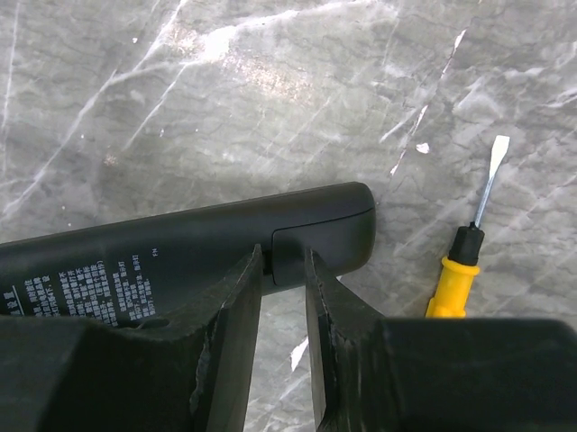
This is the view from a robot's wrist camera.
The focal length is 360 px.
Distance the end effector must still advance to come level with the battery cover? Tell me briefly. (Use "null" if it's out of view.)
=> Looks like 0.6 inches.
Give the pixel coordinates of the yellow-handled screwdriver. (Use "null" if it's out of view.)
=> x=462, y=270
